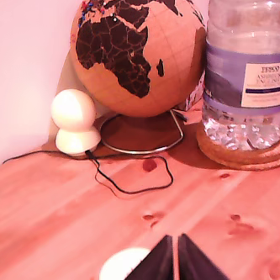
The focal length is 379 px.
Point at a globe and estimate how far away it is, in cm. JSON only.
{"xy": [140, 41], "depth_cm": 59.3}
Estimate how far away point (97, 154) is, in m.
0.71
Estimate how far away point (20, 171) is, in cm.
66.8
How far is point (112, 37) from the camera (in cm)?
60.1
